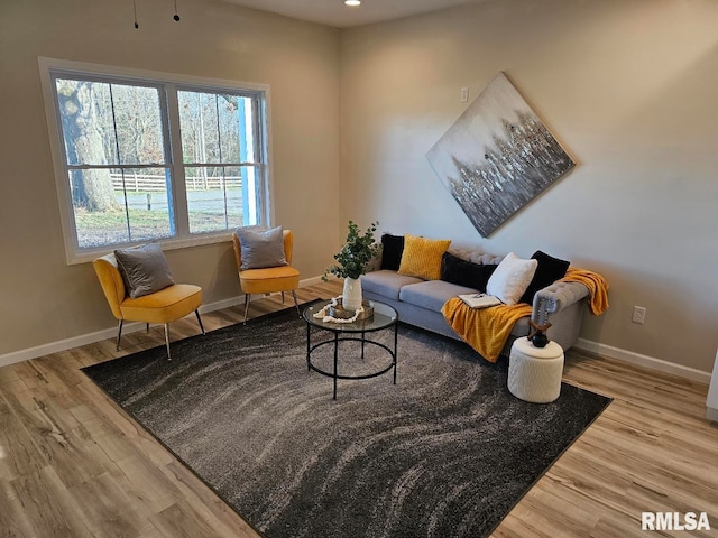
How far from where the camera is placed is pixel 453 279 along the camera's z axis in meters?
4.03

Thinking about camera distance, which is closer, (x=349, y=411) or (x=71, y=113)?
(x=349, y=411)

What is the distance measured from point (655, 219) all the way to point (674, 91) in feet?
2.80

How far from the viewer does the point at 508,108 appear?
3861 mm

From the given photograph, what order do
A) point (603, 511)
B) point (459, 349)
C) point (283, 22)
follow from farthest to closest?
1. point (283, 22)
2. point (459, 349)
3. point (603, 511)

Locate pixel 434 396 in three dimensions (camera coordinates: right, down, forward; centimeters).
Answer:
(49, 83, 301)

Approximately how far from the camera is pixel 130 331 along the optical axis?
13.1 ft

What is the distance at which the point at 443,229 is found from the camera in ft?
15.0

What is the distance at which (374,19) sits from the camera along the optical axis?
180 inches

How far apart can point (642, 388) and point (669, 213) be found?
1.22m

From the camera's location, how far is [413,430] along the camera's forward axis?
8.66 feet

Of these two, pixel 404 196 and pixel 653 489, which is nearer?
pixel 653 489

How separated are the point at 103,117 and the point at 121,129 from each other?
0.50 feet

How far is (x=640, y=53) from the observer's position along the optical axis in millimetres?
3189

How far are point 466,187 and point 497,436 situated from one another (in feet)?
7.87

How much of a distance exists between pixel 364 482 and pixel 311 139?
3791mm

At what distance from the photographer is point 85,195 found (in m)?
3.66

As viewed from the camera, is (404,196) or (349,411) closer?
(349,411)

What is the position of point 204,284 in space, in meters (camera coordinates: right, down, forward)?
(-1.48, 0.15, 4.45)

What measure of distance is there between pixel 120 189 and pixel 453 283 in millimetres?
2916

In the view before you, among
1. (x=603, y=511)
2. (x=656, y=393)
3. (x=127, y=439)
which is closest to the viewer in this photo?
(x=603, y=511)

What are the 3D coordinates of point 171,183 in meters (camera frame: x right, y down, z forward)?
(-1.67, -0.76, 4.12)

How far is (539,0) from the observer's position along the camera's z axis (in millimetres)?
3576
